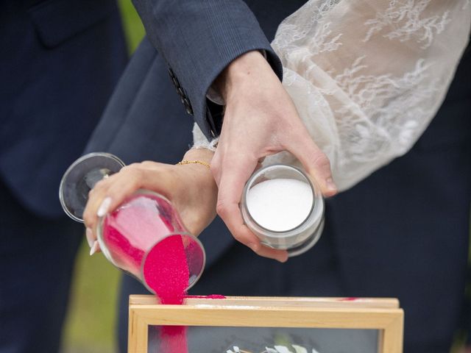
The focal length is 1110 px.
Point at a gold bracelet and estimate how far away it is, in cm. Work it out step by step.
Pixel: (193, 162)
Opposite edges: (177, 162), (209, 165)
Apparent span = sqrt((209 - 177)^2 + (165 - 162)^2) = 32 px
Real span ≈ 3.1 cm
Depth = focal length * real span / apparent span = 1110 * 3.1 / 32 = 107.5 cm
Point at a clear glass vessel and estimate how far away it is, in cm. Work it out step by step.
Pixel: (134, 226)
Opposite edges: (68, 169), (196, 281)
Apparent span = sqrt((196 - 68)^2 + (281 - 169)^2) = 170 px
Real span ≈ 14.3 cm
Depth = focal length * real span / apparent span = 1110 * 14.3 / 170 = 93.4 cm
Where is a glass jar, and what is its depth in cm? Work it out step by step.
Pixel: (283, 208)
Opposite edges: (257, 170), (310, 248)
Apparent span = sqrt((310 - 257)^2 + (248 - 170)^2) = 94 px
Real span ≈ 8.5 cm
Depth = focal length * real span / apparent span = 1110 * 8.5 / 94 = 100.4 cm
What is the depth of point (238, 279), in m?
1.427
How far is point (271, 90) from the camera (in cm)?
103.5
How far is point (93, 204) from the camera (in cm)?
93.7
